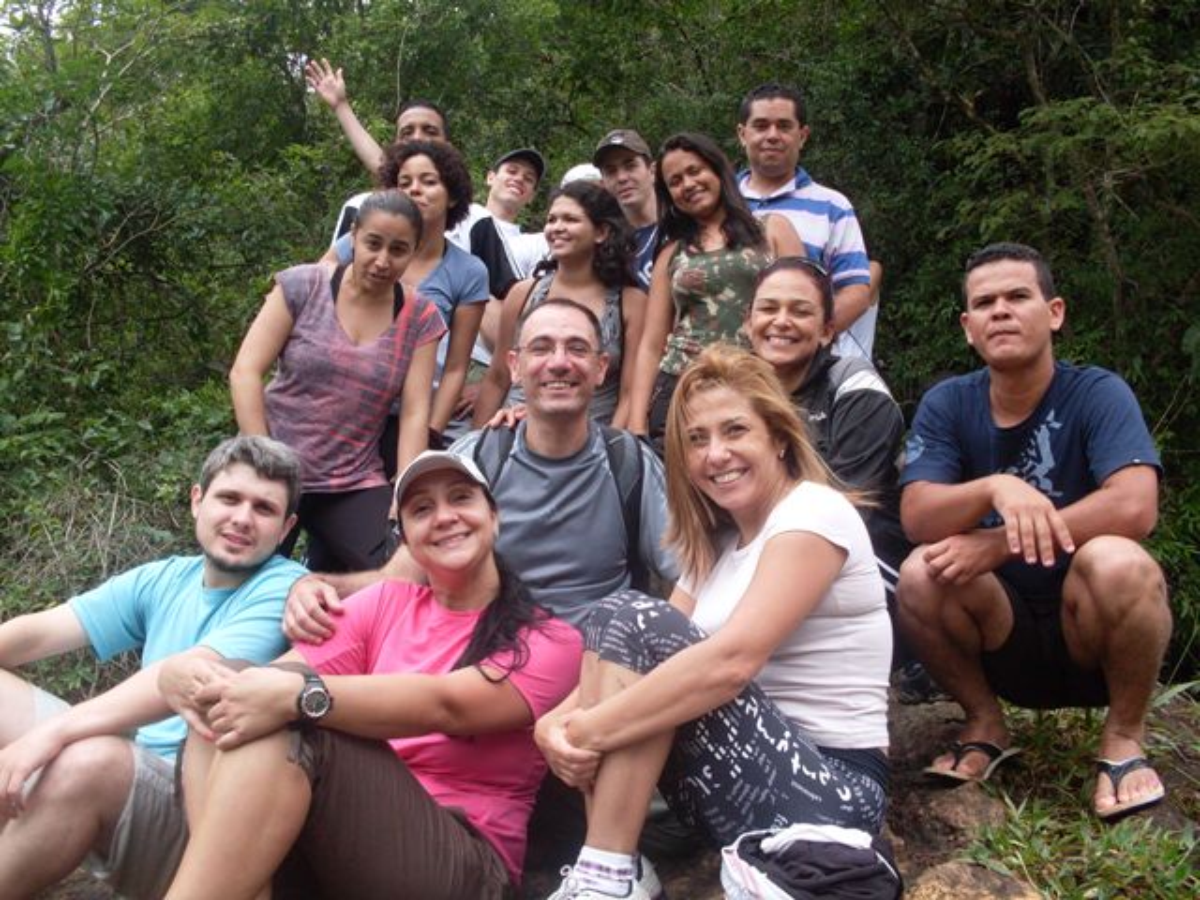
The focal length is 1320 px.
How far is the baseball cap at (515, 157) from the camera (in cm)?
410.0
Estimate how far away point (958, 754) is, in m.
2.30
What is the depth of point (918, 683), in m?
2.63
